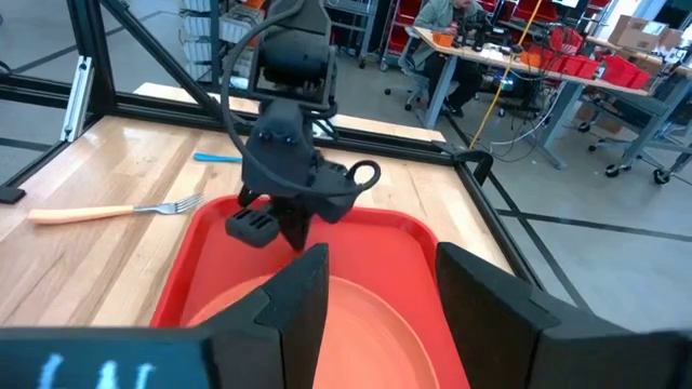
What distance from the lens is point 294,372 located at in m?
0.067

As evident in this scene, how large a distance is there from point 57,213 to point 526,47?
3.239 m

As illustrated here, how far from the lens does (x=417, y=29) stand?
287.3 centimetres

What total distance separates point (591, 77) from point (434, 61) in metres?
1.274

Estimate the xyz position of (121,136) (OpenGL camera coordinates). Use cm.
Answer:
(-40.5, 10.7, -62.1)

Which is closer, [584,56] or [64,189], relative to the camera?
[64,189]

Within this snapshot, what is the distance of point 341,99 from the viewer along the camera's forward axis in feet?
11.526

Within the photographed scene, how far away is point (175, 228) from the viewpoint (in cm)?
46.9

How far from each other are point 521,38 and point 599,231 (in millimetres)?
1535

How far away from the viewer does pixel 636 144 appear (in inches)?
124.75

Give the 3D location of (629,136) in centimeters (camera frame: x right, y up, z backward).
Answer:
(314.6, 66.5, -385.4)

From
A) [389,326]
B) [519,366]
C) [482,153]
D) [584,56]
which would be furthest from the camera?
[584,56]

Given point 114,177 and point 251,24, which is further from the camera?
point 251,24

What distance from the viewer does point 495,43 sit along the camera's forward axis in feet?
9.072

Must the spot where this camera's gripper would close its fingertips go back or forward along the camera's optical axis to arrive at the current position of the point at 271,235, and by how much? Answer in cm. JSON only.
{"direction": "forward", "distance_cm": 27.0}

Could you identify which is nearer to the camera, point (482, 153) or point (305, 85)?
point (305, 85)

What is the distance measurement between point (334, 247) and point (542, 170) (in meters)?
3.129

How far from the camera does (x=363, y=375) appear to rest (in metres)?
0.354

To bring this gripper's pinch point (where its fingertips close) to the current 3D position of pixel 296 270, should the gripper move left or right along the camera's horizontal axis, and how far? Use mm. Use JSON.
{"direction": "left", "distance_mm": 23}

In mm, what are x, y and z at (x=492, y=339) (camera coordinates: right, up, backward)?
(30, -29, -71)

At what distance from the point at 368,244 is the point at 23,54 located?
151.71 inches

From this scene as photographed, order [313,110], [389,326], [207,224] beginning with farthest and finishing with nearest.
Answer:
[207,224] → [389,326] → [313,110]

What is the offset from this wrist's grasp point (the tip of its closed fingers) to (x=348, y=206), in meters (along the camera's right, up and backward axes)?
(-0.009, 0.006, -0.288)

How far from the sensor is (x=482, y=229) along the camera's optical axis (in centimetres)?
61.5

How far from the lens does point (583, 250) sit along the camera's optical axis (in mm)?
2199

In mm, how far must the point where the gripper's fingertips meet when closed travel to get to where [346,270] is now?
372

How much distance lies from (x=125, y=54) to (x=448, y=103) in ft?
9.851
